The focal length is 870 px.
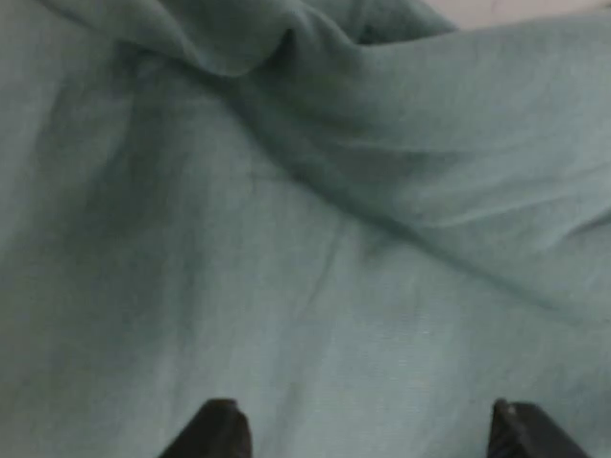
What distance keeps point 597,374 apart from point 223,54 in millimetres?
128

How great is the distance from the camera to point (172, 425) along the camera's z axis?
0.181m

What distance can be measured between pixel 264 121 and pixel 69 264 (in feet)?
0.152

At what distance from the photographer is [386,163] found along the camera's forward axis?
181mm

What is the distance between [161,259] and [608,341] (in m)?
0.119

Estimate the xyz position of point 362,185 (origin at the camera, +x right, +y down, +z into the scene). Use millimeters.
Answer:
(12, -9, 182)

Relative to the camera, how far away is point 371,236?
0.189 m

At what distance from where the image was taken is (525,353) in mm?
211

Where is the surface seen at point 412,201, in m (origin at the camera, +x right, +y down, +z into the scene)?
(0.023, -0.006, 0.184)

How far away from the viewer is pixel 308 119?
0.174 m

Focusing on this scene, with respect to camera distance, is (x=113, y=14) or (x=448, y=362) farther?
(x=448, y=362)

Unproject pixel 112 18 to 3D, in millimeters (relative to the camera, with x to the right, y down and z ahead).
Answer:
(-34, -37, 158)

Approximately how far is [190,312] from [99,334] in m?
0.018

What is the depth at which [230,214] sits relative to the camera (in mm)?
175

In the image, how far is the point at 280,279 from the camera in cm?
18.2

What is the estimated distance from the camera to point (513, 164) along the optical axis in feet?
0.621

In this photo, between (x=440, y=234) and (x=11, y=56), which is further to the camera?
(x=440, y=234)

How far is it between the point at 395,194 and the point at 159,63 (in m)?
0.055

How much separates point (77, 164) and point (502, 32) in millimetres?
89

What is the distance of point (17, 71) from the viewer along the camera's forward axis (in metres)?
0.154

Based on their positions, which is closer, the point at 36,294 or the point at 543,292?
the point at 36,294
